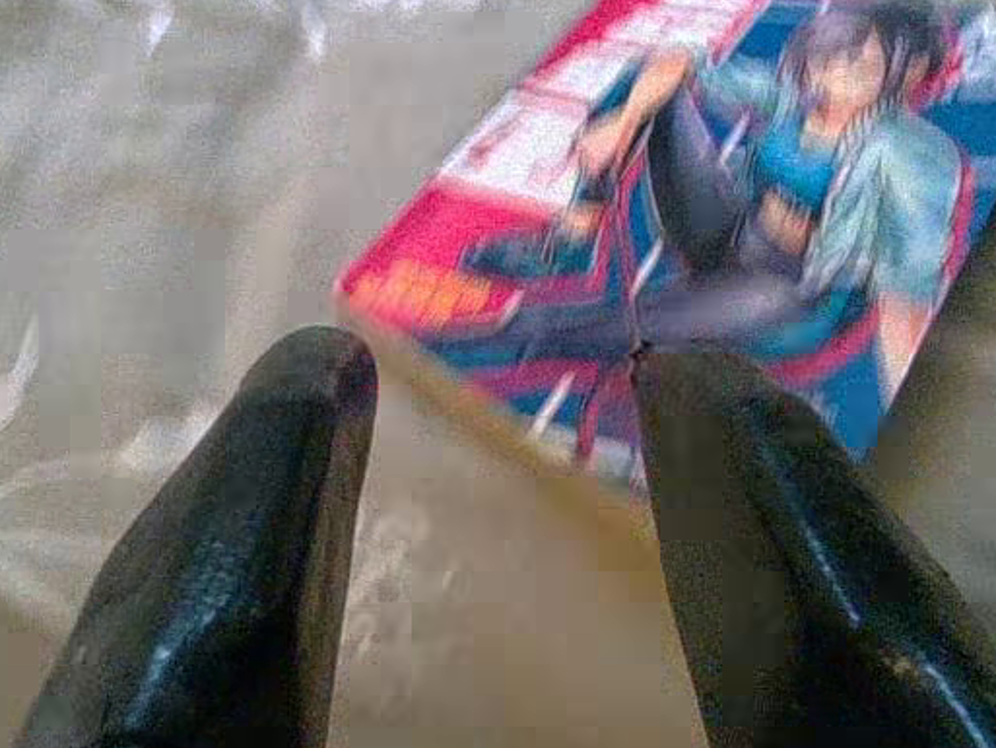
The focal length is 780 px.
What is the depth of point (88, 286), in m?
0.20
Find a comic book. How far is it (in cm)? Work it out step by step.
Location: (760, 156)
Edges: (516, 85), (938, 304)
Size in the image = √((938 - 516)² + (304 - 85)²) = 475 px
Physical size ≈ 12.0 cm
Depth = focal length · physical size / size in the image = 780 · 12.0 / 475 = 19.7 cm
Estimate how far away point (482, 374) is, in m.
0.18
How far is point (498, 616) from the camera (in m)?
0.17
